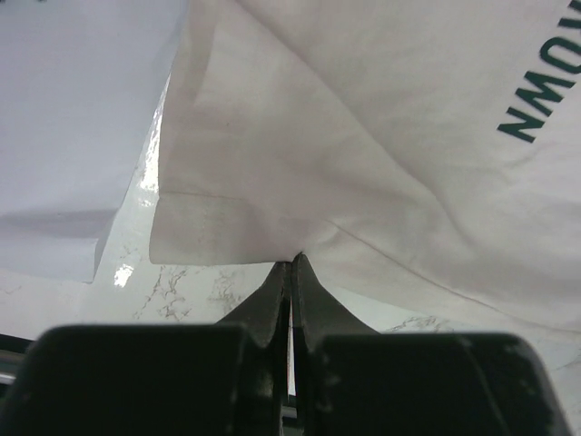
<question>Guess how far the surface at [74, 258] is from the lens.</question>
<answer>21.6 centimeters</answer>
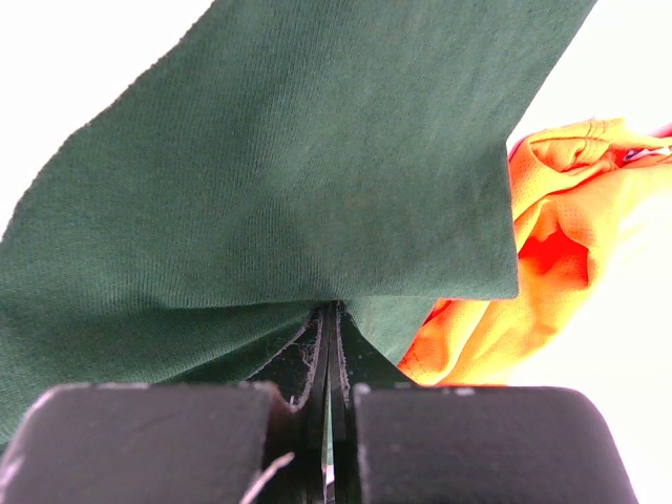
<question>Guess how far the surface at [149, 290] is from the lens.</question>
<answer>10.0 centimeters</answer>
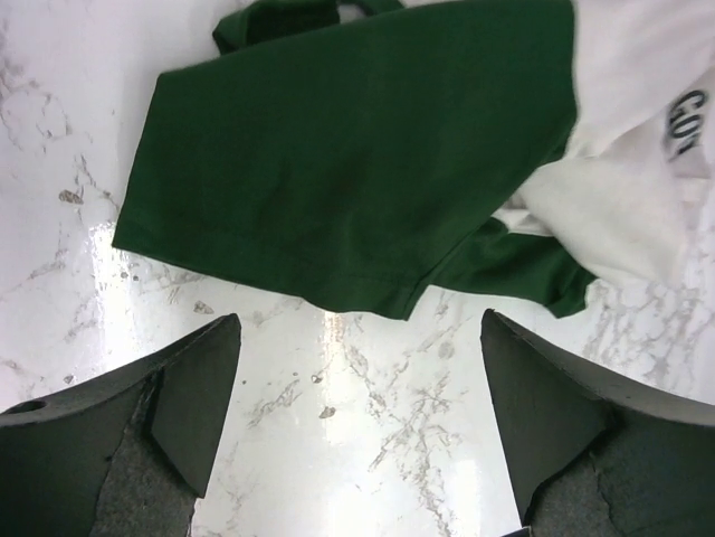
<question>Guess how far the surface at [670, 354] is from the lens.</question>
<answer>40.3 centimeters</answer>
